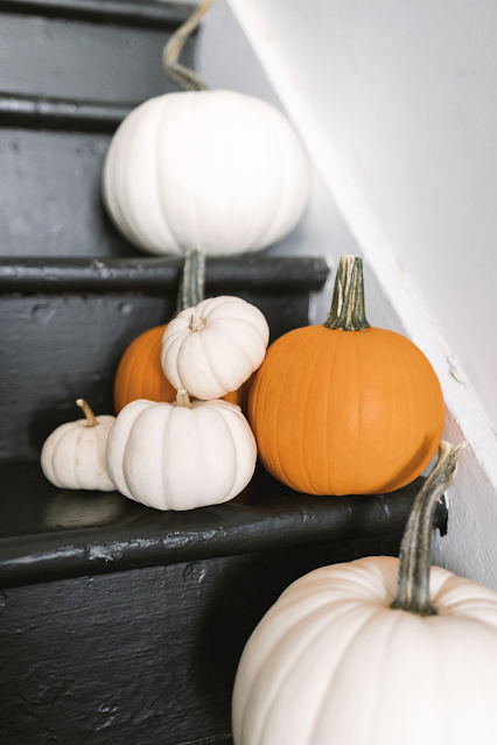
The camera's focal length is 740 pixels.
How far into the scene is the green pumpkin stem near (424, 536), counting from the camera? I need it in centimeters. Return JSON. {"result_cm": 48.6}
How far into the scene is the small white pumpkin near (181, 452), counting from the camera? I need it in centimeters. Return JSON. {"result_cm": 56.0}
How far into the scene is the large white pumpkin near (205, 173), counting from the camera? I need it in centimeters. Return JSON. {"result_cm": 74.2}
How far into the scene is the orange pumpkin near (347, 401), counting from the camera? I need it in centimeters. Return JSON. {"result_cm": 58.2}
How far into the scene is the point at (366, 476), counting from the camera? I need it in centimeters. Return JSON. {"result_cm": 59.3}
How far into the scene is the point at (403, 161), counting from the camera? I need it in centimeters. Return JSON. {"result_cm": 69.5}
